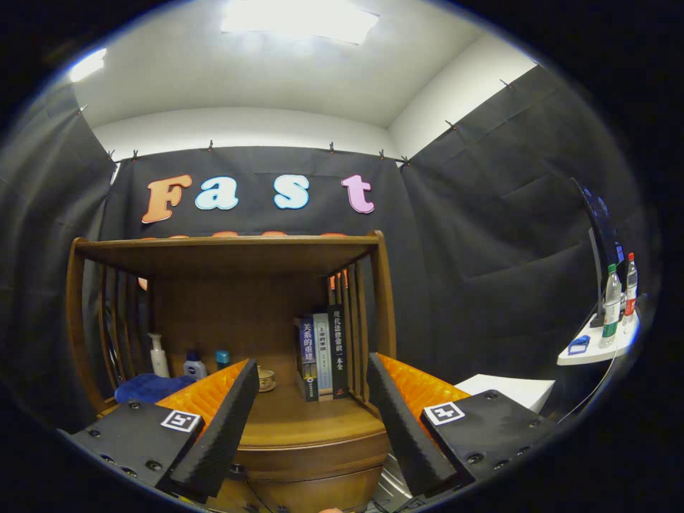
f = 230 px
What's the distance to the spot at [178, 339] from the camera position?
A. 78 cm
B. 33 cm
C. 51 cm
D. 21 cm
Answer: C.
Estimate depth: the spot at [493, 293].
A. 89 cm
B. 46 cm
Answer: A.
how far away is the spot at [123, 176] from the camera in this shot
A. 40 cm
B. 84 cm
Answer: B.
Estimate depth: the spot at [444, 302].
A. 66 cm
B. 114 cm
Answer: B.
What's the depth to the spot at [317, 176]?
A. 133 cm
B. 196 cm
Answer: A.
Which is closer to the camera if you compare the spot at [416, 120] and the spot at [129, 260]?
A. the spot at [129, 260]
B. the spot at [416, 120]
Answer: A.
